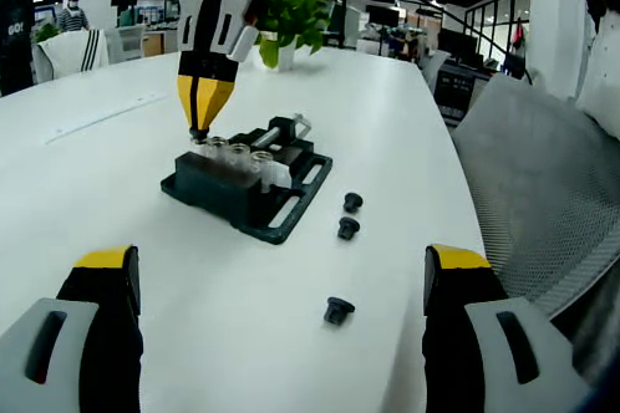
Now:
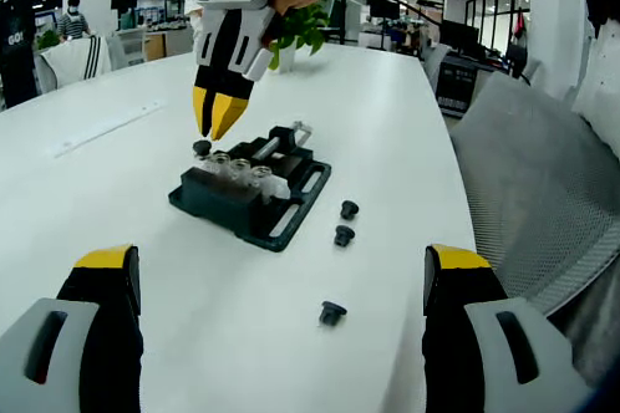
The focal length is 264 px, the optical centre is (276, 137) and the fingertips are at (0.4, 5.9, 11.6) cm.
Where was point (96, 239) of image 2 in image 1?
[87, 224]
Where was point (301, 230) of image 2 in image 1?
[303, 222]
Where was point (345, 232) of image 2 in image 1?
[349, 224]
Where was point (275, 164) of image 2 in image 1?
[275, 153]
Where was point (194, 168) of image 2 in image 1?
[190, 153]
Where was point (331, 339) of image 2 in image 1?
[337, 337]
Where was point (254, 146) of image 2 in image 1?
[253, 136]
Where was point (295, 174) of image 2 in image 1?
[295, 166]
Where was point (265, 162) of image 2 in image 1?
[265, 149]
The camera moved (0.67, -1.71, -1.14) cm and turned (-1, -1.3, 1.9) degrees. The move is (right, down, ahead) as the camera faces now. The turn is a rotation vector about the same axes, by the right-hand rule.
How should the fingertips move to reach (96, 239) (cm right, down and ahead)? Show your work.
In image 1: (87, 224)
Lens distortion: too large to triangulate
Depth ≈ 19.8 cm
Right of the camera ≈ -17.5 cm
Down from the camera ≈ 10.0 cm
Offset = (right, down, depth) - fingertips = (-17.5, 10.0, 19.8) - (0.4, 5.9, 11.6) = (-17.9, 4.1, 8.2) cm
Would closing now pinch that exact spot? no
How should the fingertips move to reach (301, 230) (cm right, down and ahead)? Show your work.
In image 1: (303, 222)
Lens distortion: too large to triangulate
Depth ≈ 23.4 cm
Right of the camera ≈ 2.3 cm
Down from the camera ≈ 8.7 cm
Offset = (right, down, depth) - fingertips = (2.3, 8.7, 23.4) - (0.4, 5.9, 11.6) = (1.9, 2.8, 11.8) cm
Would closing now pinch that exact spot? no
